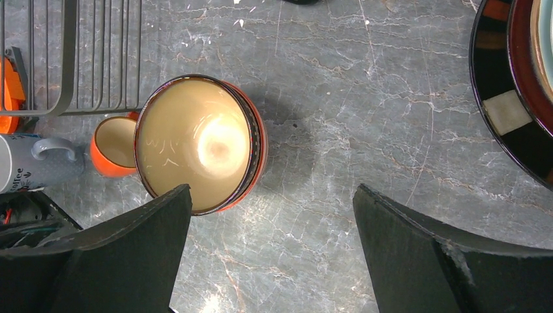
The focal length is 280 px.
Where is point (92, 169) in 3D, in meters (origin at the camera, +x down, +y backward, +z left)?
(0.016, -0.384, 0.251)

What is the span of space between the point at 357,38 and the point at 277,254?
8.55 inches

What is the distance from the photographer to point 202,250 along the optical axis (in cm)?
31.5

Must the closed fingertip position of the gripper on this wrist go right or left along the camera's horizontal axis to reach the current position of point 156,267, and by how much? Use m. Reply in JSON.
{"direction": "left", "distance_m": 0.043}

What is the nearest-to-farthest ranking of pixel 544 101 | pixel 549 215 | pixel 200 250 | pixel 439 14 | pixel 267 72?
1. pixel 544 101
2. pixel 549 215
3. pixel 439 14
4. pixel 267 72
5. pixel 200 250

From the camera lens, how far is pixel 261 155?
8.64 inches

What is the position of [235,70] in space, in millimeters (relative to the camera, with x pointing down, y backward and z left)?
(-92, -298, 42)

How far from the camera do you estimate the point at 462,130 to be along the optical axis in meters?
0.221

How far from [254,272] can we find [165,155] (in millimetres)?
149

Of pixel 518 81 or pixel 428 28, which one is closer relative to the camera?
pixel 518 81

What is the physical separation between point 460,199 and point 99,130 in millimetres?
346

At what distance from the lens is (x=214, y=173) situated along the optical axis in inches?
10.59

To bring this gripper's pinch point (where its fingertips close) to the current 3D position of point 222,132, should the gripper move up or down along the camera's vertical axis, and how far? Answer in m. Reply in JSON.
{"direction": "up", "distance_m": 0.041}

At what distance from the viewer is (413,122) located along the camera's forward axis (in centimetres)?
23.4

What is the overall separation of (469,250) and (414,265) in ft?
0.082

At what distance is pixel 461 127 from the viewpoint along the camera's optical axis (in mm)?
221

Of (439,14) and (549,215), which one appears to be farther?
(439,14)

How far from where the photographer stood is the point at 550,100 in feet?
0.553

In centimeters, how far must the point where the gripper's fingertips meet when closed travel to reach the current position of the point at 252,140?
6.6

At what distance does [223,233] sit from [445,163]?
0.222 meters

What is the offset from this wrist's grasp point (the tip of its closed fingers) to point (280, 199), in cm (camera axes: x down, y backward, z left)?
(2.5, -13.0, -0.7)

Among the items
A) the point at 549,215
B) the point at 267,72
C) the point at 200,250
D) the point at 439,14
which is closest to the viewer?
the point at 549,215

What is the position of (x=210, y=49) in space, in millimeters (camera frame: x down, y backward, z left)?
(-119, -310, 71)

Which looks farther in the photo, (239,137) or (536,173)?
(239,137)

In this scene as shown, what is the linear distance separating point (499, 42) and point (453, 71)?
0.036 meters

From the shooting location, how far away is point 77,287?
63 mm

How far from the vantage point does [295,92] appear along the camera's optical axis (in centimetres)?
27.3
